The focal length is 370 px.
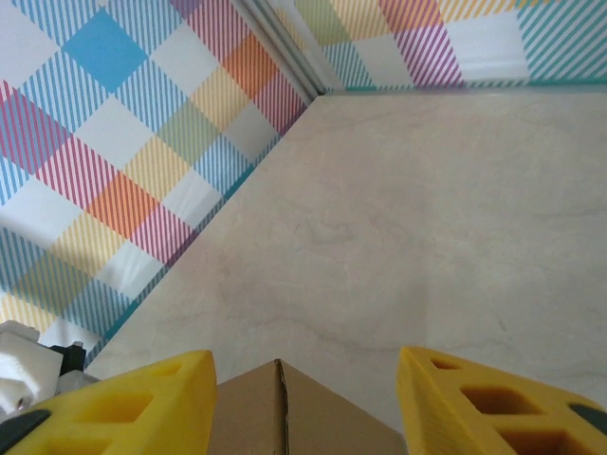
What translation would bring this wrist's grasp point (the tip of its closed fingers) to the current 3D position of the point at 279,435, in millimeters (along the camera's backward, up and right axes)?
(-71, -56, -10)

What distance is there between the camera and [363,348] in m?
0.34

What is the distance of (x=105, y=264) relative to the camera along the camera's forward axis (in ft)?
2.16

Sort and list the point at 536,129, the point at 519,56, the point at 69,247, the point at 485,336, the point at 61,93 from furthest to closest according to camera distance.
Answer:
the point at 69,247, the point at 61,93, the point at 519,56, the point at 536,129, the point at 485,336

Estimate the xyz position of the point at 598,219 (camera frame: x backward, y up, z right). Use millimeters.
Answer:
(-291, 7, 236)

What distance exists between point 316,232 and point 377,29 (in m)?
0.31

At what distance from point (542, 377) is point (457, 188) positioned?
20.2 cm

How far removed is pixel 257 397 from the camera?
182 mm

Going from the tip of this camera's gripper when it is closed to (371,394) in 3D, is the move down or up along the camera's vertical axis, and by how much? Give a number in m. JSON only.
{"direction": "down", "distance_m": 0.106}

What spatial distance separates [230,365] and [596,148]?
1.402 ft

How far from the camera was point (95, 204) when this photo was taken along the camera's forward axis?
62.4 cm

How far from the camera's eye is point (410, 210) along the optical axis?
0.41m

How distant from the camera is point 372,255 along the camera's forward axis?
40.7 centimetres

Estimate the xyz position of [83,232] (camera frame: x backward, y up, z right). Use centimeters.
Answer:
(-62.6, -0.7, -36.4)

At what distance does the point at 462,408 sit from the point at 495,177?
0.36 metres

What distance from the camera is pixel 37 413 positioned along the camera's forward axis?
0.06 metres

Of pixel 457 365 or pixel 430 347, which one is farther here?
pixel 430 347

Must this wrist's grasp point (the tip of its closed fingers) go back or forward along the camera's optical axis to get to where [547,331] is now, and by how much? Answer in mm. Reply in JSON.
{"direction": "forward", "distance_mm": 174}

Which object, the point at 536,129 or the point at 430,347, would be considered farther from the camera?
the point at 536,129

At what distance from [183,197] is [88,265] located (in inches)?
7.95

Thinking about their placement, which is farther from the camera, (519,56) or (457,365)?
(519,56)

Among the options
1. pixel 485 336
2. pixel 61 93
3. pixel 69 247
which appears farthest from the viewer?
pixel 69 247

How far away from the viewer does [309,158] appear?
61.0cm

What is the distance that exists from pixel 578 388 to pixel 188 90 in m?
0.66

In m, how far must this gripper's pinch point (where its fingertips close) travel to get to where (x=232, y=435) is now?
0.11

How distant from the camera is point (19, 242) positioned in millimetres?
580

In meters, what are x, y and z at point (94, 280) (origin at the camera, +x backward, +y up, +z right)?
(-0.657, -0.091, -0.363)
